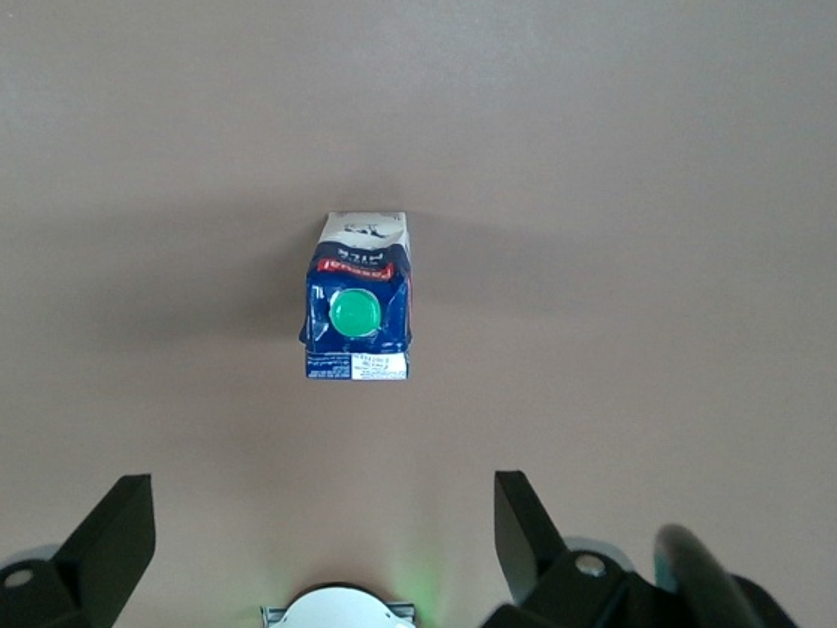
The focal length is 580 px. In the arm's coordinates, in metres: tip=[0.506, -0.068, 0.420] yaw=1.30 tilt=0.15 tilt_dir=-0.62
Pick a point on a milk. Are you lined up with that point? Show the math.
Milk: at (356, 299)
Spot straight below the gripper: (364, 246)
Error right in the image ≈ -0.002 m
Error up in the image ≈ -0.017 m
Image right, in the arm's axes = (cos(yaw), sin(yaw)) = (cos(1.30), sin(1.30)) = (0.267, 0.964)
Image up, in the arm's axes = (-sin(yaw), cos(yaw)) = (-0.964, 0.267)
Move = error right × image right + error up × image up = -0.002 × (0.267, 0.964) + (-0.017) × (-0.964, 0.267) = (0.016, -0.006) m
Target = tip + move = (0.506, -0.068) + (0.016, -0.006) = (0.522, -0.074) m
Length of the move = √(0.016² + (-0.006)²) = 0.017 m
Lined up (within 0.02 m)? 0.017 < 0.02, so yes
